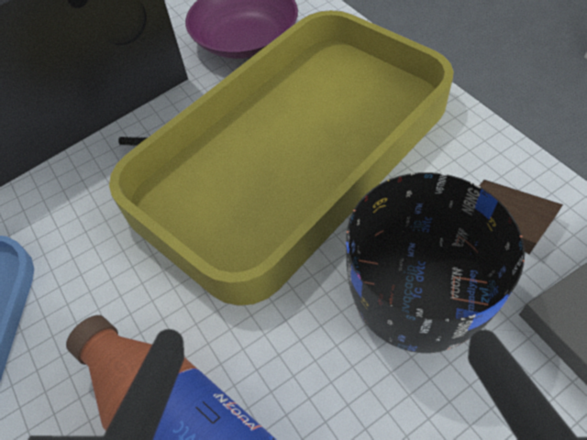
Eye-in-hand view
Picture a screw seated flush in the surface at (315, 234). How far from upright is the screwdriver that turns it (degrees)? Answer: 90
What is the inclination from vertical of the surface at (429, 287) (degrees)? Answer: 90
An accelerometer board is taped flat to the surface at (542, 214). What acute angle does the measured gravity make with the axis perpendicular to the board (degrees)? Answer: 15
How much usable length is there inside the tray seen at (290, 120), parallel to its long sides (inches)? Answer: 11
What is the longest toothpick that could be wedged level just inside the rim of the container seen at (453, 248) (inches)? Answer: 4
